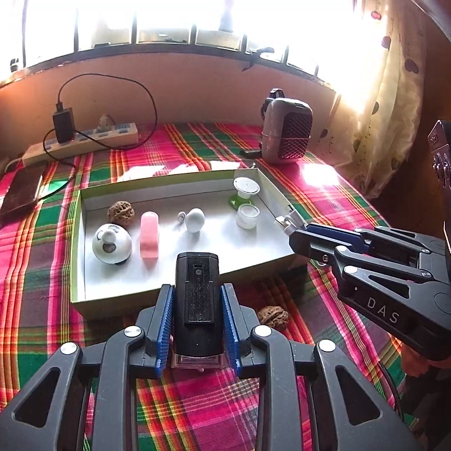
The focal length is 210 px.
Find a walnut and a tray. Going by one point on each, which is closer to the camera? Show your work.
Walnut: pixel (121, 212), depth ≈ 21.5 cm
Tray: pixel (104, 290), depth ≈ 18.0 cm
Depths: 18.0 < 21.5
Closer to the camera: tray
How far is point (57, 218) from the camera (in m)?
0.237
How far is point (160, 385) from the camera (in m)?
0.133
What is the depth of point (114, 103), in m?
0.418
